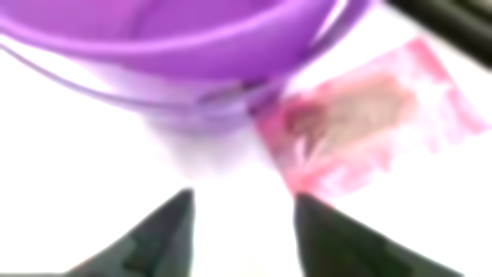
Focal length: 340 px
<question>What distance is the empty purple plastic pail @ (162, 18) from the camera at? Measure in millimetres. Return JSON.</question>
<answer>{"result_mm": 212}</answer>
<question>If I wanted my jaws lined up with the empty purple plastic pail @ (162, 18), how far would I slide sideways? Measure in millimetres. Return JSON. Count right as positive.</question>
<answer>{"right_mm": -44}</answer>
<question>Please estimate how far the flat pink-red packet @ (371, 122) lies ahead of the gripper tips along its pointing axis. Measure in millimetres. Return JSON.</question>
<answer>{"result_mm": 81}</answer>
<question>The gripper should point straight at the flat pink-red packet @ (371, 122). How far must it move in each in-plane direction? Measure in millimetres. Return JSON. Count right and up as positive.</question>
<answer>{"right_mm": 74, "up_mm": 3}</answer>
